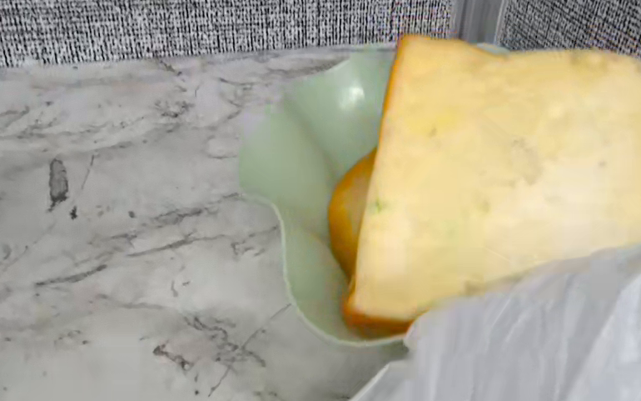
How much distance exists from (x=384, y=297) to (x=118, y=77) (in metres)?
0.32

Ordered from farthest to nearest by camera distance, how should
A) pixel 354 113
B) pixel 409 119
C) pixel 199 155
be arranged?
pixel 199 155
pixel 354 113
pixel 409 119

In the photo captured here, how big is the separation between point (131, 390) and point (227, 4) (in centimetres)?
31.2

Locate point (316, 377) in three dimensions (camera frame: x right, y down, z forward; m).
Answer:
(-0.001, 0.068, 0.233)

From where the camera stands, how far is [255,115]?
39.5 centimetres

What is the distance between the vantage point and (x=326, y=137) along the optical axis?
0.933 ft

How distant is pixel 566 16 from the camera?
44.3 centimetres

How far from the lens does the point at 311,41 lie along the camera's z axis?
0.48 metres

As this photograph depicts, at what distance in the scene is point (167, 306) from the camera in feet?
0.86

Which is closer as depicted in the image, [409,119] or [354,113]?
[409,119]

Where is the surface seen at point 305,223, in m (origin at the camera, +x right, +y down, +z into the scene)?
(-0.006, 0.008, 0.228)

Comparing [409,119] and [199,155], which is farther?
[199,155]

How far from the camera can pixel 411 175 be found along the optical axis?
7.56 inches

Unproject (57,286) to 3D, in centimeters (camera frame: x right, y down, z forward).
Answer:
(-12.1, 3.7, 26.9)

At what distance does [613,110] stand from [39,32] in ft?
1.34

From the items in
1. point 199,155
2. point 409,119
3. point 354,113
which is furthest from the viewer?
point 199,155

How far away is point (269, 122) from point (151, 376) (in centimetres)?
11.3

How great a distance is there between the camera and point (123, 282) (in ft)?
0.89

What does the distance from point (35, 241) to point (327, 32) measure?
28.7 cm

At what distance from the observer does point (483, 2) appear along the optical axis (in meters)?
0.49

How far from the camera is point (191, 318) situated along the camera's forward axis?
25.6 cm

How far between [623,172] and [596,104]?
0.092 ft
